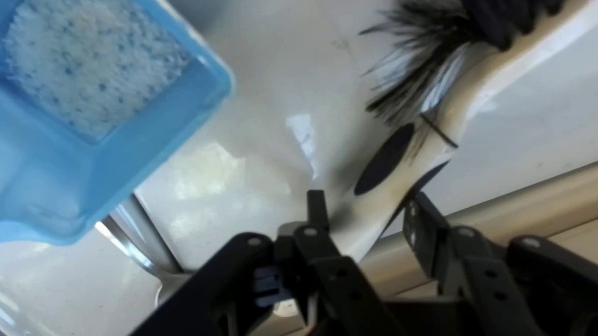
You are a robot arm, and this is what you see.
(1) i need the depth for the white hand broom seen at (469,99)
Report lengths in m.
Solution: 0.135 m
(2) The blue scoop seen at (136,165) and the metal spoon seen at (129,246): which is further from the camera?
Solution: the metal spoon
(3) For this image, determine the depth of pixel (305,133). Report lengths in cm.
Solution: 15.8 cm
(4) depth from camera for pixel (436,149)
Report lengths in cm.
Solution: 14.3 cm
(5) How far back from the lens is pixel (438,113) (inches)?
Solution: 5.6 in
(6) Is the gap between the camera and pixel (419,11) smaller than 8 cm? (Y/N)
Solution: N
